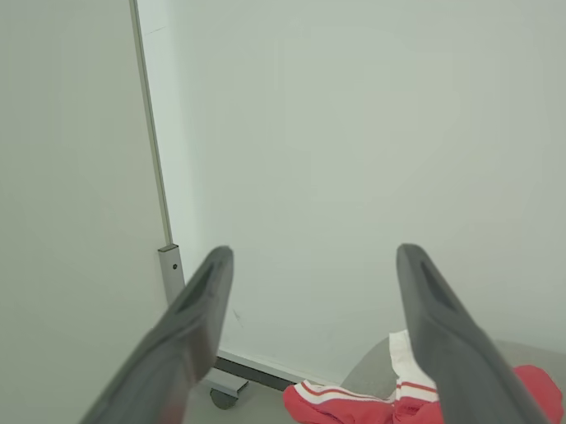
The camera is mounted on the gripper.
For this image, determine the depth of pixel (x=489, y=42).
Around 582mm

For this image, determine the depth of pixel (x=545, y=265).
Around 579mm

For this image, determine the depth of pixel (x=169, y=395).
Around 68mm

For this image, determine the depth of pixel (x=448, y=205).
Around 649mm

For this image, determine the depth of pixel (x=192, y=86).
Around 919mm

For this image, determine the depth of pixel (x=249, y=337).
Around 962mm

